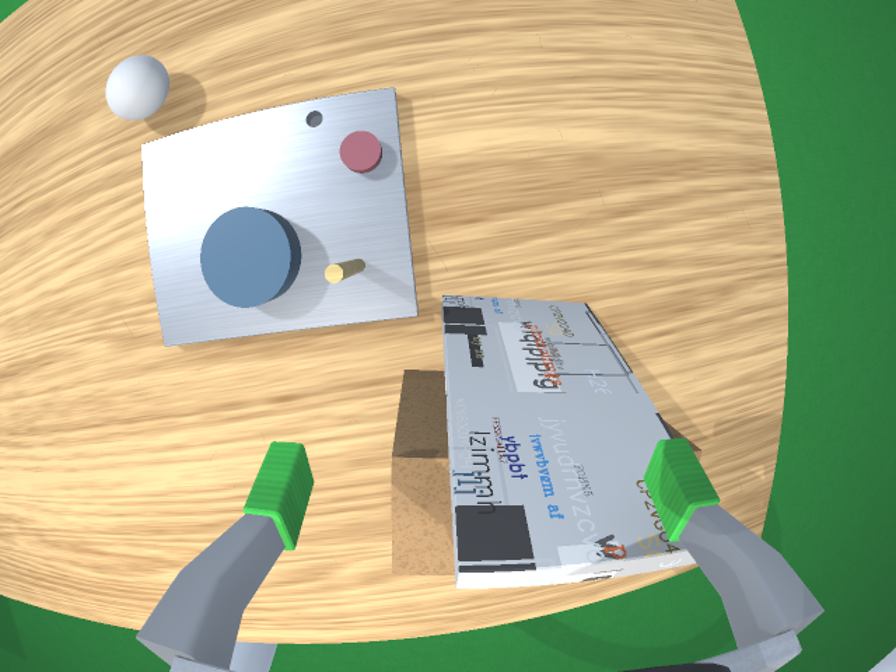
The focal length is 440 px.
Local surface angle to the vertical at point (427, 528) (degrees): 90
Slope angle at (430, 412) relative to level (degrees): 90
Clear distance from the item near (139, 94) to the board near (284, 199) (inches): 0.6
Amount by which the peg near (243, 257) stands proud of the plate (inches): 0.8
